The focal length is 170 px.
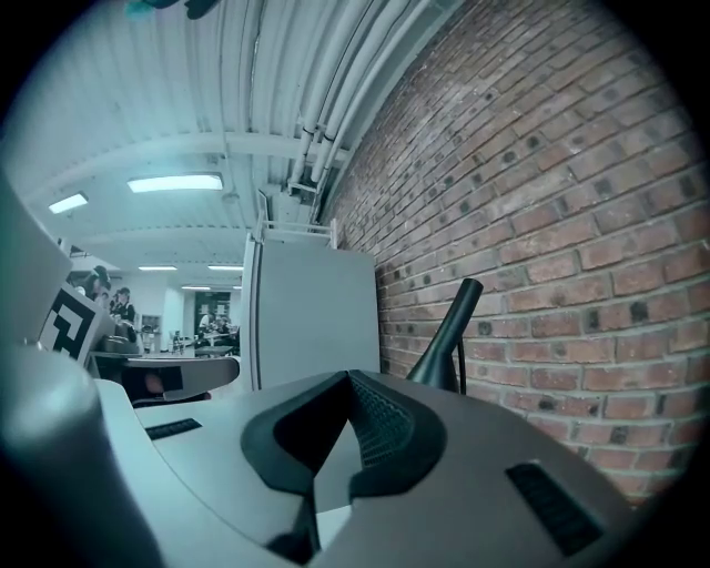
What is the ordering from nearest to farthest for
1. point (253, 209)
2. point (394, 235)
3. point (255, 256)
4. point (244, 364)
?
point (244, 364)
point (255, 256)
point (394, 235)
point (253, 209)

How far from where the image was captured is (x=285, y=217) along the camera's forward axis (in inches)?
80.79

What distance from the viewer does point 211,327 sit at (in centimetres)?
351.0

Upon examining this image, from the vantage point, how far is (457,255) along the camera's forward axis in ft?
1.478

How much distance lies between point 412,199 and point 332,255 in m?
0.408

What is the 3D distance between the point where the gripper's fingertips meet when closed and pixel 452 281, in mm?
482

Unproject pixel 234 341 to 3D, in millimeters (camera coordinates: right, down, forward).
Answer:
(-3168, 1469, 3849)

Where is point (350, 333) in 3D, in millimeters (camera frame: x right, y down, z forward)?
(-11, 186, 650)

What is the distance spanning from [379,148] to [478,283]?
3.311ft

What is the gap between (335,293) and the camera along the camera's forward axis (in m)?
0.660

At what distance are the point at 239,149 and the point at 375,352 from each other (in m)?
1.945

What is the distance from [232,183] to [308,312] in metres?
1.939

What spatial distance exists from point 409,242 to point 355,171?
0.916 metres

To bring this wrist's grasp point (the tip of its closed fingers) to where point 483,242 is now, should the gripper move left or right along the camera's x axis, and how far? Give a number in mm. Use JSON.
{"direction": "right", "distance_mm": 355}

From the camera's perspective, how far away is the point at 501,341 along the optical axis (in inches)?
12.54

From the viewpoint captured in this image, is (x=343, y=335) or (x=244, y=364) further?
(x=343, y=335)

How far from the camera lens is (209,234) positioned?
2.496 meters

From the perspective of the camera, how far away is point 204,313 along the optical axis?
11.430ft

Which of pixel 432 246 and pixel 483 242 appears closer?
pixel 483 242

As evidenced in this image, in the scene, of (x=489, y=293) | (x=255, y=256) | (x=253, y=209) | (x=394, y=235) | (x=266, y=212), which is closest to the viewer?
(x=489, y=293)

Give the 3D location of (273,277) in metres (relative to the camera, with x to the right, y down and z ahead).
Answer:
(-0.288, -0.031, 0.575)

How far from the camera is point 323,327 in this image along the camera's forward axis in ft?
2.012

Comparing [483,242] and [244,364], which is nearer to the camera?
[483,242]

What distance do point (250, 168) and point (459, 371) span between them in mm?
2410

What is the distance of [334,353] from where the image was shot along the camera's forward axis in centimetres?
61.0

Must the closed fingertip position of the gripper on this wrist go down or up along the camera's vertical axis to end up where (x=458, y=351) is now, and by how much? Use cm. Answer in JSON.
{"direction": "down", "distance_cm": 7.1}

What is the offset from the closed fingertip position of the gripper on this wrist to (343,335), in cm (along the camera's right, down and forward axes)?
(-3.0, 13.9, 53.2)
